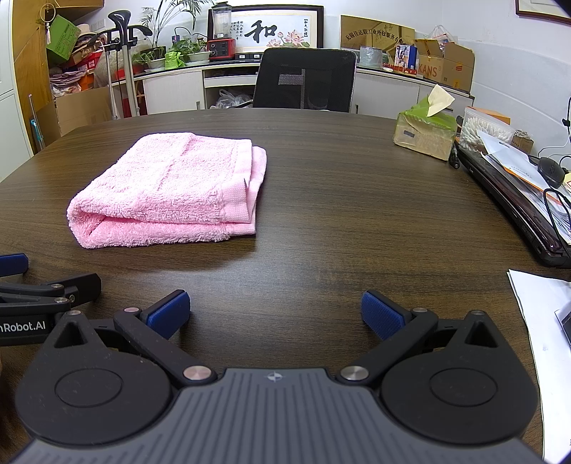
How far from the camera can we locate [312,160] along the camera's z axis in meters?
0.31

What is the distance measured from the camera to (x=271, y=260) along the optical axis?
0.18 meters

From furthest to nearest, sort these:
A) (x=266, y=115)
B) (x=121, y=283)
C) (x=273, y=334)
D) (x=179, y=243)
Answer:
(x=266, y=115), (x=179, y=243), (x=121, y=283), (x=273, y=334)

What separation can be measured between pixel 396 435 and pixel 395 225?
198 millimetres

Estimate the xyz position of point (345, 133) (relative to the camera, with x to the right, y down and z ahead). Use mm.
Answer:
(111, -165, 404)

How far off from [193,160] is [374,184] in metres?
0.19

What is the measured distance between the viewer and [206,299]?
0.514ft

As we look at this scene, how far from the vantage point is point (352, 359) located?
0.414 feet

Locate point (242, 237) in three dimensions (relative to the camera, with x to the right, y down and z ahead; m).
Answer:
(-0.027, 0.002, 0.203)

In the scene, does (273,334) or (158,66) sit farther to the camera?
(158,66)

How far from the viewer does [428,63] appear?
4.225 ft

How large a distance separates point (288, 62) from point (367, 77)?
0.57m

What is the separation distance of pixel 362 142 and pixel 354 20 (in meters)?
1.82

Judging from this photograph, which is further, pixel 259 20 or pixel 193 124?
pixel 259 20

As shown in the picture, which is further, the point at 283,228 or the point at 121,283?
the point at 283,228

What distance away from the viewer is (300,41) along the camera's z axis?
5.137 ft

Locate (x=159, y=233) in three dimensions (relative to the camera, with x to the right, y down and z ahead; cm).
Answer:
(-9.0, 0.0, 18.8)

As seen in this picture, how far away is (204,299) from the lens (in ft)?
0.52

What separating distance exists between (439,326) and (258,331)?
0.10 meters

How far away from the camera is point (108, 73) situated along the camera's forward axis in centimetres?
107.0

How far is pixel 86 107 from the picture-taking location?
4.050ft

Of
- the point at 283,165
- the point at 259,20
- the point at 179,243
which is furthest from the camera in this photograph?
the point at 259,20

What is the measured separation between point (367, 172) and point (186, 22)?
6.796 feet
